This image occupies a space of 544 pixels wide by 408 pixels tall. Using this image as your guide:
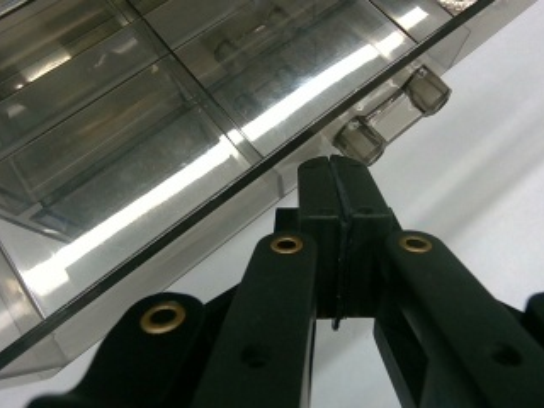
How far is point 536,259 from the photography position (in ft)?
0.522

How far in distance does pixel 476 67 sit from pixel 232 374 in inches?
8.55

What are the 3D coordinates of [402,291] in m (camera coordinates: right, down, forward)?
(0.025, 0.017, 0.068)

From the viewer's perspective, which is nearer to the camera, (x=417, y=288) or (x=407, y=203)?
(x=417, y=288)

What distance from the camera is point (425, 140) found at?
18.7 centimetres

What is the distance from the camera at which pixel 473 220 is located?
6.65 inches

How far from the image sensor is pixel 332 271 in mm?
84

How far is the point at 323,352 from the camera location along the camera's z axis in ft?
0.514

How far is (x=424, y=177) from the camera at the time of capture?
18.0 cm

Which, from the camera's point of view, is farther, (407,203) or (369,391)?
(407,203)

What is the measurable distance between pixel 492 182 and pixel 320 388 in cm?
12.7

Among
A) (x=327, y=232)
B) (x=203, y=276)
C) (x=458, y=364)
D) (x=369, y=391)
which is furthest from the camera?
(x=203, y=276)

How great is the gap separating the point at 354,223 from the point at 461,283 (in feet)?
0.085

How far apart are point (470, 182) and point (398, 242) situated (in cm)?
12.5

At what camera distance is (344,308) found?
0.084 m

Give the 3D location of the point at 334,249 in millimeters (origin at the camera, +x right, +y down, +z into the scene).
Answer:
(14, 10, 84)

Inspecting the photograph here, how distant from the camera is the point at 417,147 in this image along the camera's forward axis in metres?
0.186
